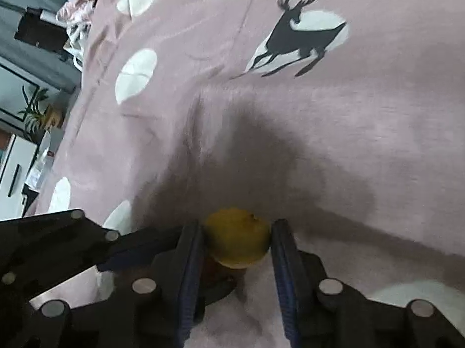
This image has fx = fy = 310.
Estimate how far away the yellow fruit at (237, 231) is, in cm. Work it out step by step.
Physical size ≈ 2.5 cm
Edge pixels: (231, 207), (246, 267)
Size in the image = √((246 − 231)² + (267 − 207)²) = 62 px
Distance = focal length × physical size / size in the image = 310 × 2.5 / 62 = 12.5 cm
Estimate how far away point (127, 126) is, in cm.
27.7
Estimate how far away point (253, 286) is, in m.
0.141
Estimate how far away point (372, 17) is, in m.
0.154
